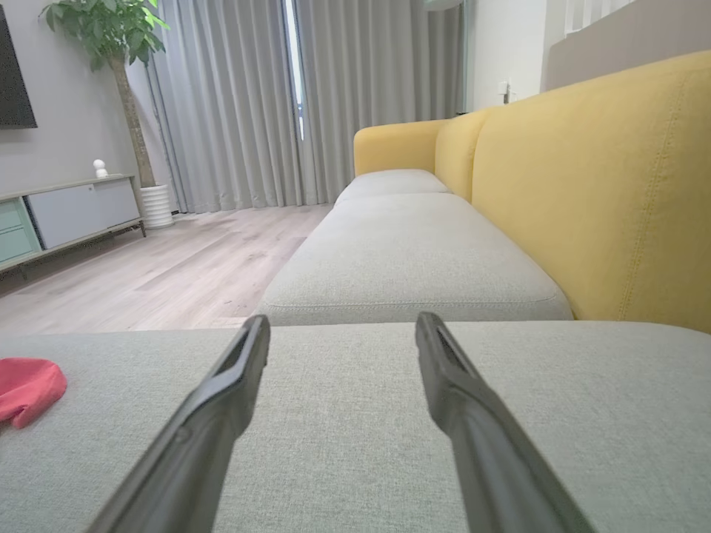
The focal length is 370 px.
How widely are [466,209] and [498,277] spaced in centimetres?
60.0

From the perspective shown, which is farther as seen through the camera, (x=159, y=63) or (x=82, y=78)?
(x=159, y=63)

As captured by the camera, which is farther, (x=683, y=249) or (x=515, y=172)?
(x=515, y=172)

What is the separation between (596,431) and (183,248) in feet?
8.408

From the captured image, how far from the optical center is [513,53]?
1.951 m

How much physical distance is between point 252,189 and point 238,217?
518mm

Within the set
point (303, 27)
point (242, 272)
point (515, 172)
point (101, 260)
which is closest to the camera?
point (515, 172)

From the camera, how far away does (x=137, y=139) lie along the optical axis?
3.036 meters

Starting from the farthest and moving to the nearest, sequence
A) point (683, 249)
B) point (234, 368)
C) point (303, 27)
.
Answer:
point (303, 27), point (683, 249), point (234, 368)

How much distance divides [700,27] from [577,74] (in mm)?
577

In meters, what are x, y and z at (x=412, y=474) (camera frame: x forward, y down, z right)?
(0.234, 0.138, 0.038)

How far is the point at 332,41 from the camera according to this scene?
3312mm

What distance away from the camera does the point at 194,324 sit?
4.372ft

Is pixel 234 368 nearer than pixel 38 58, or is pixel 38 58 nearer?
pixel 234 368

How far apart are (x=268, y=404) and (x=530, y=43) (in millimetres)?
1971

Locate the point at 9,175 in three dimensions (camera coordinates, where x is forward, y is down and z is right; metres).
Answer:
(2.123, -0.568, -2.117)

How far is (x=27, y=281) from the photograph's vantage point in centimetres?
198.8

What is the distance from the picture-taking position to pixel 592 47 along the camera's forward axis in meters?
1.217

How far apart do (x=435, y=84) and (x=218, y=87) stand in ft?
6.513

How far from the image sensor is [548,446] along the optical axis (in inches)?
9.93

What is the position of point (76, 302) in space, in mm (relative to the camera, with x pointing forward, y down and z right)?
(1625, 166, -1309)

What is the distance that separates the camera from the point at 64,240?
2.131m

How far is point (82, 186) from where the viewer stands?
2290mm
